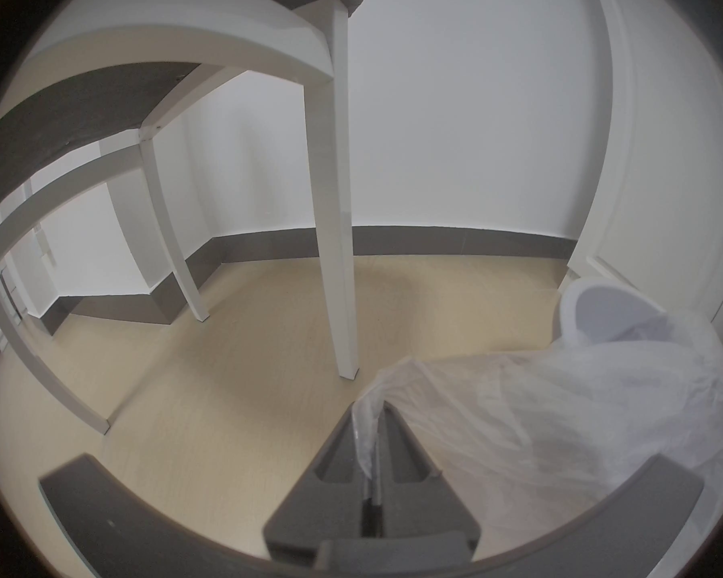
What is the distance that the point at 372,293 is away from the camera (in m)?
0.49

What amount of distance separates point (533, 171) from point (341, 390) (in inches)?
30.77

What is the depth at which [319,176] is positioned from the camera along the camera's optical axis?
150 millimetres

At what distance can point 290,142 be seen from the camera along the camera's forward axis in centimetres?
44.2

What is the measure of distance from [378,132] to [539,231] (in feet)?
2.11

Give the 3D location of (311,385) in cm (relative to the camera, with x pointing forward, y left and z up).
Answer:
(30.1, 7.9, -14.9)

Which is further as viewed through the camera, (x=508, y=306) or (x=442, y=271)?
(x=442, y=271)

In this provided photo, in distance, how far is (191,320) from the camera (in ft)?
1.35

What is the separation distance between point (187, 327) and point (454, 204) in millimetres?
765

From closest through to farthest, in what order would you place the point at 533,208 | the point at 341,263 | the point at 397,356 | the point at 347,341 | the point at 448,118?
the point at 341,263, the point at 347,341, the point at 397,356, the point at 448,118, the point at 533,208

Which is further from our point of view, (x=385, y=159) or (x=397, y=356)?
(x=385, y=159)

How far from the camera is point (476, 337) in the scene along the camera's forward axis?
369mm

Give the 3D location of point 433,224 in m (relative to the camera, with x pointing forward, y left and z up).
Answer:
(0.584, -0.212, 0.194)

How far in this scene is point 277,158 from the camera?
46.2 cm

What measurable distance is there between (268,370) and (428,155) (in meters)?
0.60

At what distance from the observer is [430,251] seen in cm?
63.2

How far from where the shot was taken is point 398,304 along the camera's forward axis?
0.46 meters

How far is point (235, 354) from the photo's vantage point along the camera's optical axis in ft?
1.13

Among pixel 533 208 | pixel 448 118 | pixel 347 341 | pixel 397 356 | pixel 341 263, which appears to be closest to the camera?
pixel 341 263

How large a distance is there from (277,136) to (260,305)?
1.372 feet

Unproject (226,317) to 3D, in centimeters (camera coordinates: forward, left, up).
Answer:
(42.3, 30.6, -6.2)

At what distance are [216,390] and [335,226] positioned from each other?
0.33 m

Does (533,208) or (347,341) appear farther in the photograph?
(533,208)
